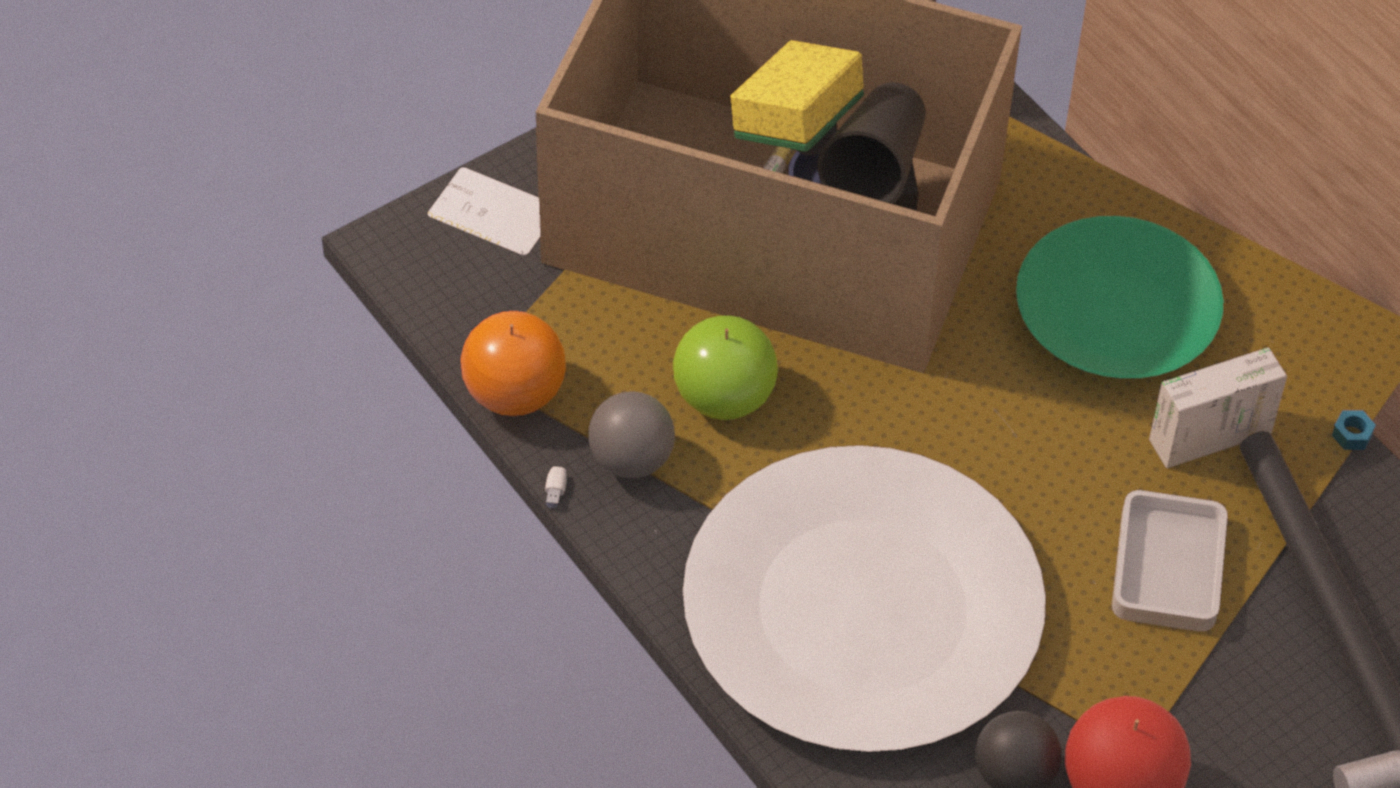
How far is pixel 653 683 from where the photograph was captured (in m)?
3.058

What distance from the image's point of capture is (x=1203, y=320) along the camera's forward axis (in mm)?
2346

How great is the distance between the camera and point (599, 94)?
238.9cm

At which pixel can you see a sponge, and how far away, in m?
(797, 96), 2.267 m

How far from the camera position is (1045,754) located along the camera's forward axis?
2.092 meters

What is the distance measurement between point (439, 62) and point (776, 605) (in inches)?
57.37

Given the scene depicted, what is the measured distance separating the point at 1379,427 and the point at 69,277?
4.517 ft

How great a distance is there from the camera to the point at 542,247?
93.47 inches

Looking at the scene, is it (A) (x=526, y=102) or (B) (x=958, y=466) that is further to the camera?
(A) (x=526, y=102)

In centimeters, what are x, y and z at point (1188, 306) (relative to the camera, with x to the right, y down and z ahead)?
(36.2, -6.5, 236.3)

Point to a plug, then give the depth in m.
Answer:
(555,486), 2.259 m

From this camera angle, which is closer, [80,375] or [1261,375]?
[1261,375]

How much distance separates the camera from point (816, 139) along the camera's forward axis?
7.480ft

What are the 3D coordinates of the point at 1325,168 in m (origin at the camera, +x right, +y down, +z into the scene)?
(0.525, -0.189, 2.676)

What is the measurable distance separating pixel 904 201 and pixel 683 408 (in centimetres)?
23.2

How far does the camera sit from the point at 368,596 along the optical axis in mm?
3111

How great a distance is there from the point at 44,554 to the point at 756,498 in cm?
112.4

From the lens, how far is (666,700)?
119.95 inches

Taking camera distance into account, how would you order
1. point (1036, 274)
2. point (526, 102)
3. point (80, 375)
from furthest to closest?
1. point (526, 102)
2. point (80, 375)
3. point (1036, 274)
